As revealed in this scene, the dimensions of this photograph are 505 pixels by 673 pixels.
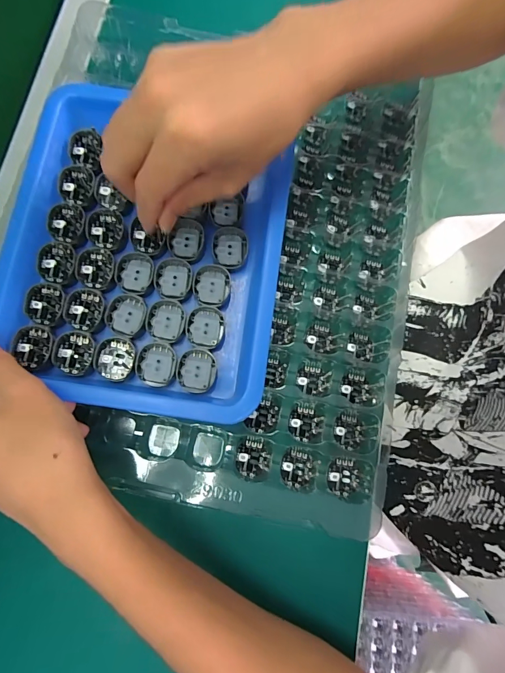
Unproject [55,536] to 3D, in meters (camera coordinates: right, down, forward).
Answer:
(-0.089, 0.091, 0.151)

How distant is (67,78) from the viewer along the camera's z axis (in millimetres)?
299

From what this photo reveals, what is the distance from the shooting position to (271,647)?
16.5cm

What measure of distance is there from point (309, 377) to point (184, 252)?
0.421 ft

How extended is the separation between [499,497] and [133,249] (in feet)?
0.966

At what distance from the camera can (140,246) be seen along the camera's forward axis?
24.9 centimetres

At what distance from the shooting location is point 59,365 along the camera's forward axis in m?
0.221

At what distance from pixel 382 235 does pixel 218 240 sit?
138mm

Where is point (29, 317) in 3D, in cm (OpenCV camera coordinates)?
(-14.5, -1.2, 22.8)

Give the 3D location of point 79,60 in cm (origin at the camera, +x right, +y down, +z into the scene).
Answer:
(-14.7, -23.1, 31.4)

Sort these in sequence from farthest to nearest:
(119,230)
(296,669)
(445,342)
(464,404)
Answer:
(445,342)
(464,404)
(119,230)
(296,669)

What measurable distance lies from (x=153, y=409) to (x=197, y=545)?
109 mm

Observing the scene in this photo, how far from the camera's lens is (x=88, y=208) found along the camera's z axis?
255 millimetres

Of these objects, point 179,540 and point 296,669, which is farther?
point 179,540

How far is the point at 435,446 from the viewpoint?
11.42 inches

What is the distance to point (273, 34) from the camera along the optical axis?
0.199 m

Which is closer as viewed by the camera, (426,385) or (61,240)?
(61,240)

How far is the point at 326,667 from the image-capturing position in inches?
6.87

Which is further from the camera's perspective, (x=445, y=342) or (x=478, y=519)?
(x=445, y=342)

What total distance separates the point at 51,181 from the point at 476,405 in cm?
36.3

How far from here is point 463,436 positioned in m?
0.280

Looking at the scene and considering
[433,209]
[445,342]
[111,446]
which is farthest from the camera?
[433,209]

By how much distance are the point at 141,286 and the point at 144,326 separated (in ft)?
0.094
